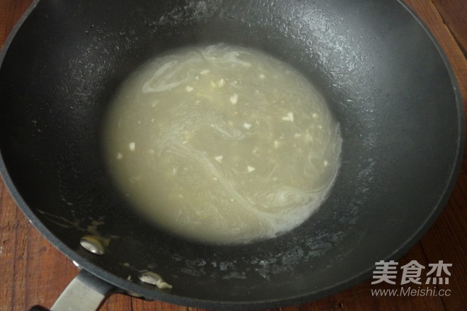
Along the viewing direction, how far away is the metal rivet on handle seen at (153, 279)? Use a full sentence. Relative to the camera, the metal rivet on handle seen at (153, 279) sits at a depth of 0.336 meters.
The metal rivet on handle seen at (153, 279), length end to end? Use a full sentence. From one end to the other, the metal rivet on handle seen at (153, 279) is roughly 0.020 meters.
